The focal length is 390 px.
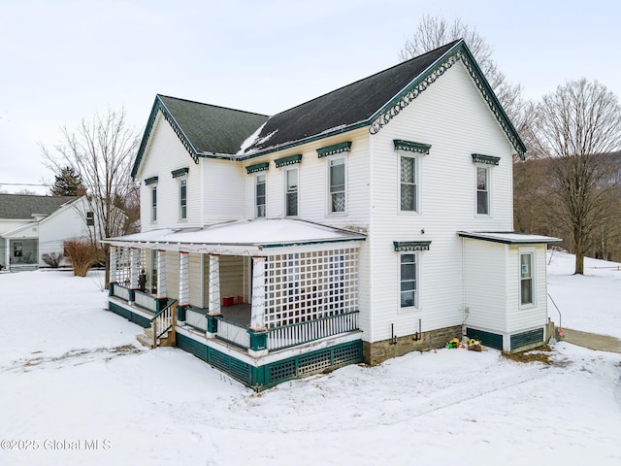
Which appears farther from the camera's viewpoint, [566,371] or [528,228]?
[528,228]

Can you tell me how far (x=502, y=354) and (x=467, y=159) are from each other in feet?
20.6

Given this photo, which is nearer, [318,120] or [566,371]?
[566,371]

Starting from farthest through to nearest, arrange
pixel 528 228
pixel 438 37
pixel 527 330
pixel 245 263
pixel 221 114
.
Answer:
pixel 528 228
pixel 438 37
pixel 221 114
pixel 245 263
pixel 527 330

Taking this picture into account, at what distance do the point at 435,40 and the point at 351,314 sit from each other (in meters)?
24.7

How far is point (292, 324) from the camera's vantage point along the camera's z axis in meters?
9.81

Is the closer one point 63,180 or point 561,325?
point 561,325

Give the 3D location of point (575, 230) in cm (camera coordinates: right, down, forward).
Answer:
(2005, -18, 2947)

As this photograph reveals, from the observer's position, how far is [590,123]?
94.4 ft

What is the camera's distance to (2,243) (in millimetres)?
39750

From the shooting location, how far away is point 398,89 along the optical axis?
1142cm

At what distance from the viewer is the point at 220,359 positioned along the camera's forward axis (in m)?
10.4

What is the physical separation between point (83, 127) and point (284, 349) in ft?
86.6

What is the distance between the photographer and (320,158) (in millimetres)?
12336

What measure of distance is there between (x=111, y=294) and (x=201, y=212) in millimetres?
7149

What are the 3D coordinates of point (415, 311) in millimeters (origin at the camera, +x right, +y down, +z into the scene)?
(3139, 2329, 11633)

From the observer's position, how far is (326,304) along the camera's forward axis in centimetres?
1067

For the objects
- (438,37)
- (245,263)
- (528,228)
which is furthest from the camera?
(528,228)

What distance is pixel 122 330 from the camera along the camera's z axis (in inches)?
574

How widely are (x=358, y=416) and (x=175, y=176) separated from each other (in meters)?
12.9

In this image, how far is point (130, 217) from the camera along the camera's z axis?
38250 millimetres

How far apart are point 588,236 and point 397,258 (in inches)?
1008

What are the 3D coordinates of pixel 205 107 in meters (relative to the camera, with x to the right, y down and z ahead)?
(-5.05, -6.02, 18.70)
